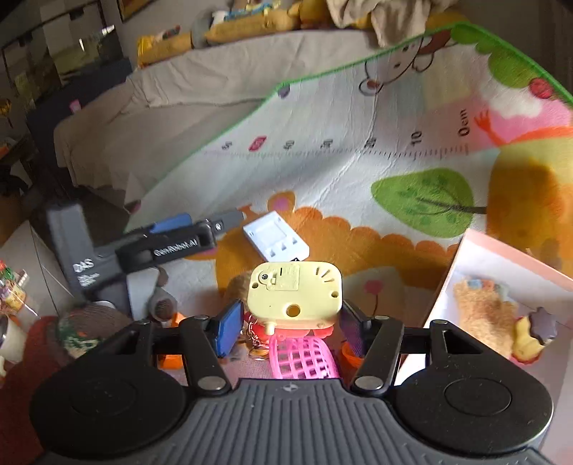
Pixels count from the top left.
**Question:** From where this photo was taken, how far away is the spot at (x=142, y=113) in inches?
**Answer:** About 51.4 in

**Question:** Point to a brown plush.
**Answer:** (x=235, y=286)

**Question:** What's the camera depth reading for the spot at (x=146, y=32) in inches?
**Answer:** About 49.7 in

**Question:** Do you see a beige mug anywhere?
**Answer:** Nope

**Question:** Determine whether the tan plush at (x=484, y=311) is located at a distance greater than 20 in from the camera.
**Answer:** Nope

